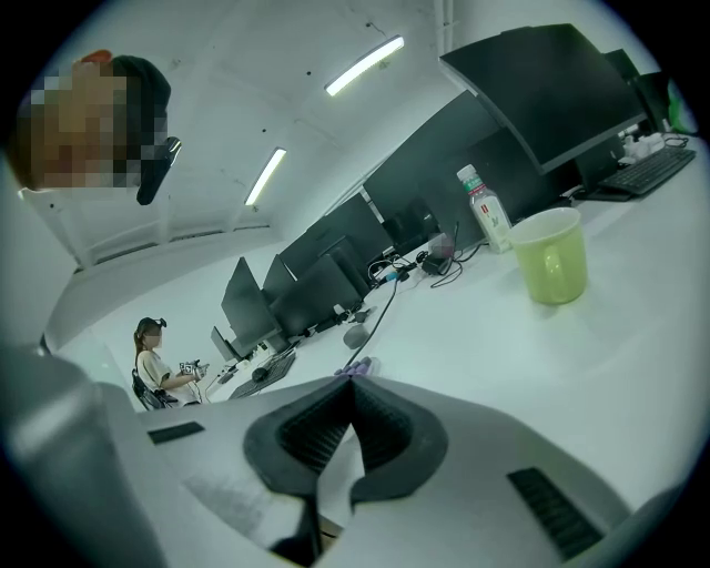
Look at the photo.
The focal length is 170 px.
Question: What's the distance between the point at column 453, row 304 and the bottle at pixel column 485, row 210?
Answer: Approximately 22 centimeters.

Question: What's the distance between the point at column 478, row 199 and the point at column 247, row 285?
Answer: Approximately 76 centimeters.

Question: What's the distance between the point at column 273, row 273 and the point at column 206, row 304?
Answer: Approximately 238 centimeters.

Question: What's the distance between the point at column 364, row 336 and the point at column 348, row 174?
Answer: Approximately 347 centimeters.

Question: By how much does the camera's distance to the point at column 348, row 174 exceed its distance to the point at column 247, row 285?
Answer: Approximately 236 centimeters.

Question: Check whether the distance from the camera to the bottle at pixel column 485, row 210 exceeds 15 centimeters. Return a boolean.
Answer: True

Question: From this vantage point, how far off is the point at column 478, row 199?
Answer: Approximately 29 centimeters.

